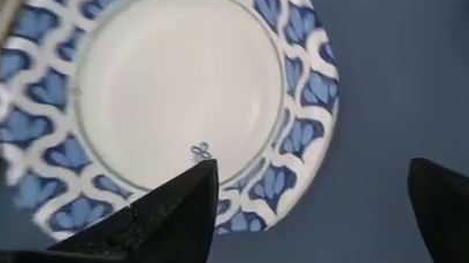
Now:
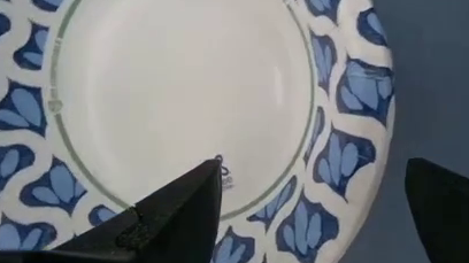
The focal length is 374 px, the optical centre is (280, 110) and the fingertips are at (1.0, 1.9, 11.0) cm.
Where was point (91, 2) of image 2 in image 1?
[123, 19]
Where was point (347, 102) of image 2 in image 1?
[308, 98]
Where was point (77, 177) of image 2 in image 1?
[85, 150]
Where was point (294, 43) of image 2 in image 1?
[272, 64]
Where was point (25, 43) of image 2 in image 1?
[66, 39]
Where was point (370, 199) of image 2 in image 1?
[320, 160]
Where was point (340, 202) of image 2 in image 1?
[298, 163]
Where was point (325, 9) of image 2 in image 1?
[299, 40]
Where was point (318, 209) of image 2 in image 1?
[283, 169]
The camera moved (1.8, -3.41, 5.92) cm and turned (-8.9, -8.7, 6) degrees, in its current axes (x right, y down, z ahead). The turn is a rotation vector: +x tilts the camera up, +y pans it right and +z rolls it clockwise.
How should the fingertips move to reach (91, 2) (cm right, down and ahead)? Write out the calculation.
In image 1: (123, 19)
Lens distortion: small
With the camera's turn undone = (123, 19) rotated by (8.9, 8.7, -6) degrees = (169, -24)
Parallax in x = 169 - 91 = 78 px
Pixels from centre = 169 - 280 = -111 px
Depth = (focal length * move right - pixels from centre * move ahead) / parallax = (374 * 1.8 - (-111) * 5.92) / 78 = (673.2 - (-657.12)) / 78 = 1330.32 / 78 = 17.1 cm
Right of the camera: about -8.8 cm
Down from the camera: about -5.0 cm
Offset = (right, down, depth) - fingertips = (-8.8, -5.0, 17.1) - (1.0, 1.9, 11.0) = (-9.8, -6.9, 6.1) cm
Between the fingers? no
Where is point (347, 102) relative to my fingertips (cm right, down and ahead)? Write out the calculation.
In image 1: (308, 98)
Lens distortion: small
With the camera's turn undone = (308, 98) rotated by (8.9, 8.7, -6) degrees = (363, 32)
Parallax in y = 32 - 102 = -70 px
Pixels from centre = 32 - 110 = -78 px
Depth = (focal length * move down - pixels from centre * move ahead) / parallax = (374 * (-3.41) - (-78) * 5.92) / (-70) = (-1275.34 - (-461.76)) / (-70) = -813.58 / (-70) = 11.6 cm
Right of the camera = (x - centre x) * depth / focal length = (347 - 280) * 11.6 / 374 = 2.1 cm
Down from the camera = (y - centre y) * depth / focal length = (102 - 110) * 11.6 / 374 = -0.2 cm
Offset = (right, down, depth) - fingertips = (2.1, -0.2, 11.6) - (1.0, 1.9, 11.0) = (1.1, -2.1, 0.6) cm
Between the fingers? maybe
